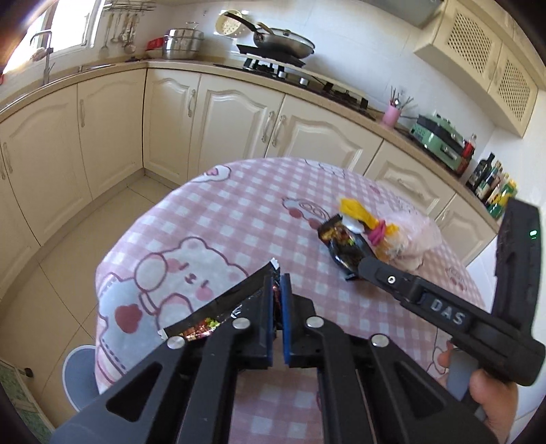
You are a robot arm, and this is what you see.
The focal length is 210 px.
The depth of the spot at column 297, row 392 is 0.107m.
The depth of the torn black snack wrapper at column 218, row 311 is 0.123m.
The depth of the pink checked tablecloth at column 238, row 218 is 0.206m.
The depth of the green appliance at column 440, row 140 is 0.643m.
